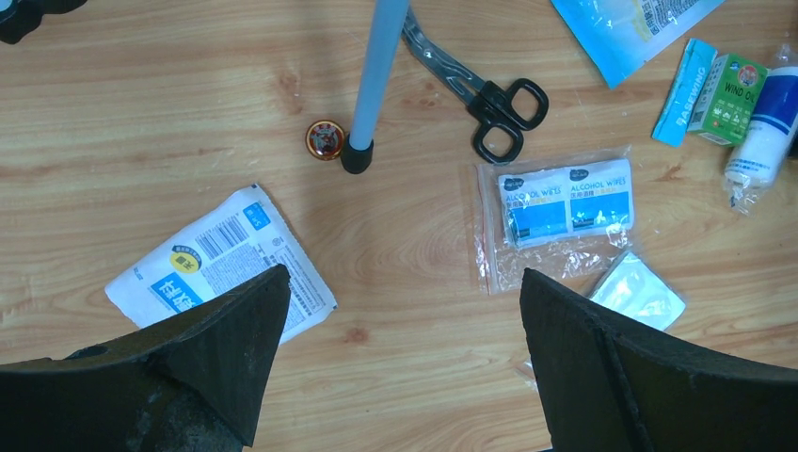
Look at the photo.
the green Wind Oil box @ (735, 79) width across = 37 millimetres
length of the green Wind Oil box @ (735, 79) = 60 millimetres
